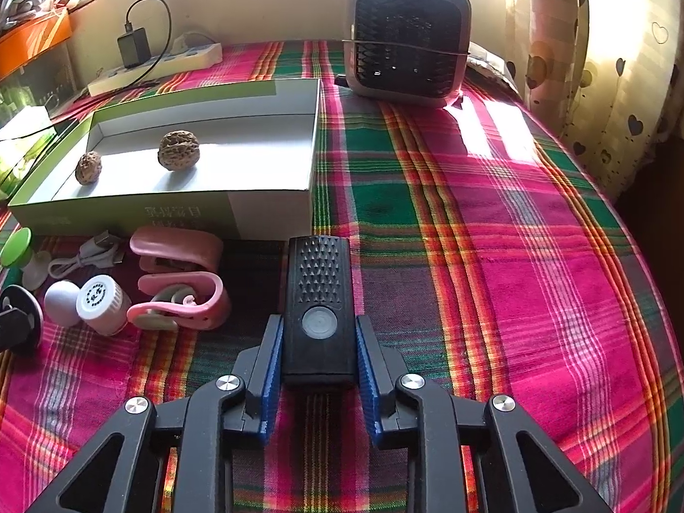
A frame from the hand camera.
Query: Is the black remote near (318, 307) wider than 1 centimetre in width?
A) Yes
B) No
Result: A
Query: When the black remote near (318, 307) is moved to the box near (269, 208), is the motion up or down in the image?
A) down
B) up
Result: B
